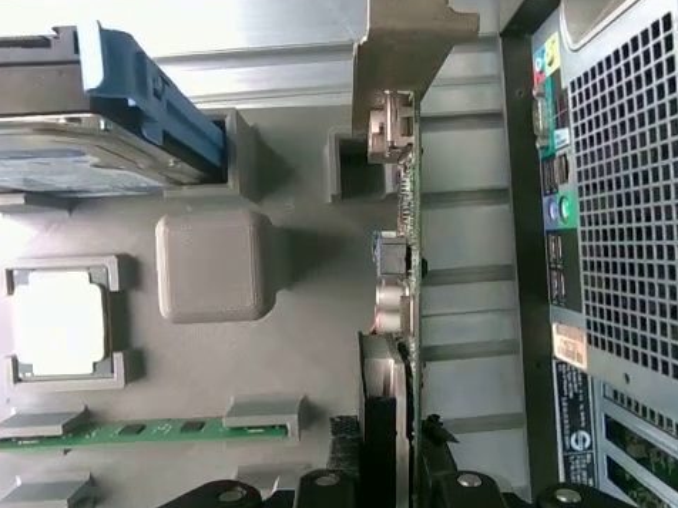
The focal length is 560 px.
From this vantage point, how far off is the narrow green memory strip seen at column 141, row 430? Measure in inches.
10.9
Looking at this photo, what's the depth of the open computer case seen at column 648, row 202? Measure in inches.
7.3
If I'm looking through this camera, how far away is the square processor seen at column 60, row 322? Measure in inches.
10.8
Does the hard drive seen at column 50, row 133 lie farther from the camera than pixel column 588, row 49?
no
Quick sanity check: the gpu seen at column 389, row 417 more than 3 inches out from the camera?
yes
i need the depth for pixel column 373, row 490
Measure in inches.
5.1
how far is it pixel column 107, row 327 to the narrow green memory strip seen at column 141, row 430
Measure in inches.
2.1
